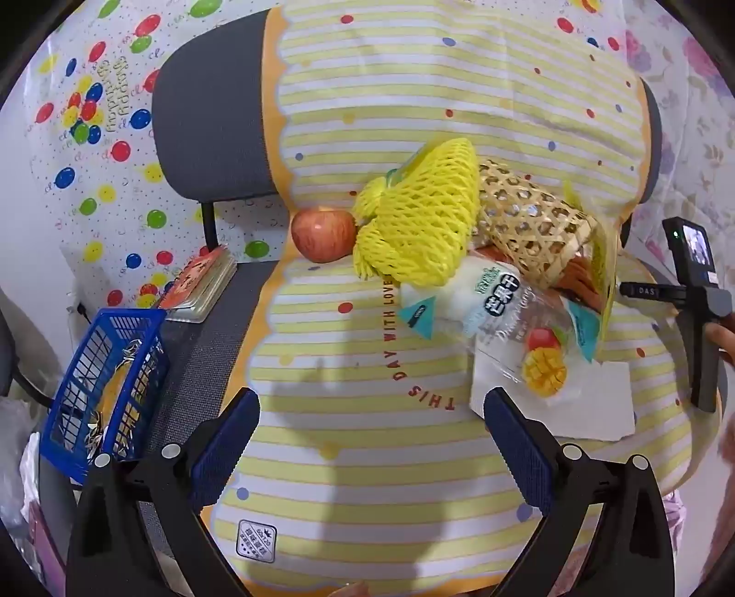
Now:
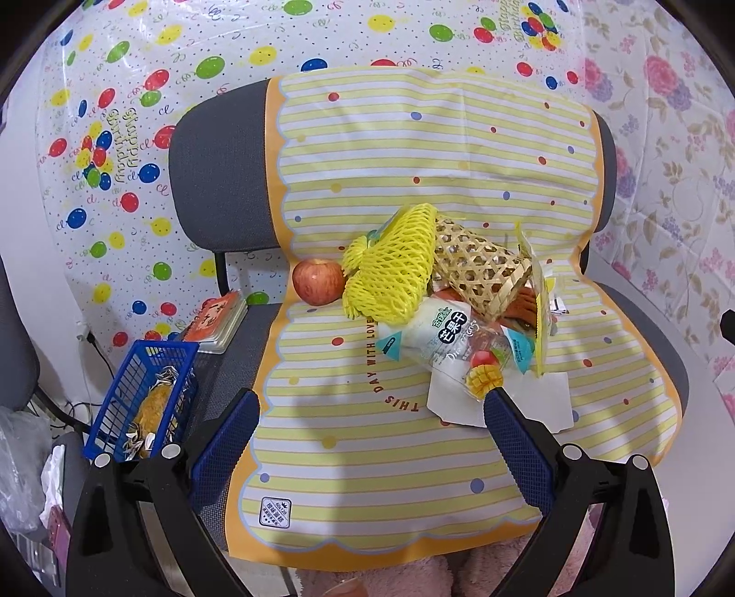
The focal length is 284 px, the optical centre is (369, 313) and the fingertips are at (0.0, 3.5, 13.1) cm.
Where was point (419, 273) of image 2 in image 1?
[462, 216]
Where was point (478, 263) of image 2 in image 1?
[532, 215]
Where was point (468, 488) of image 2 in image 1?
[513, 518]
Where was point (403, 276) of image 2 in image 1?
[441, 218]
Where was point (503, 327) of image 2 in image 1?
[562, 299]
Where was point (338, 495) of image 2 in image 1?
[340, 524]
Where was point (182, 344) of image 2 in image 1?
[151, 313]
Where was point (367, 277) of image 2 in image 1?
[387, 223]
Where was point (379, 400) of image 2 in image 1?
[400, 392]
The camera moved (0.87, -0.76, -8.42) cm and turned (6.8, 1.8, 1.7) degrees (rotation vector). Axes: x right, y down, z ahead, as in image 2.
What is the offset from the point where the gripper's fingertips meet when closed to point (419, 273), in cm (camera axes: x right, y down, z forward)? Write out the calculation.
Same point in image 1: (462, 216)
Lens distortion: too large to triangulate
Depth ≈ 27.7 cm
Right of the camera = (x − centre x) × depth ÷ focal length = (419 − 369) × 27.7 ÷ 284 = 4.9 cm
Down from the camera = (y − centre y) × depth ÷ focal length = (273 − 313) × 27.7 ÷ 284 = -3.9 cm
From the fingertips = (right, down, depth) − fingertips = (4.9, -3.9, 27.7) − (0.0, 3.5, 13.1) = (4.9, -7.4, 14.6) cm
Between the fingers? no
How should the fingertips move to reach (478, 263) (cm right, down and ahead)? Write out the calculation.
Same point in image 1: (532, 215)
Lens distortion: too large to triangulate
Depth ≈ 30.2 cm
Right of the camera ≈ 12.4 cm
Down from the camera ≈ -5.6 cm
From the fingertips = (right, down, depth) − fingertips = (12.4, -5.6, 30.2) − (0.0, 3.5, 13.1) = (12.4, -9.1, 17.1) cm
Between the fingers? no
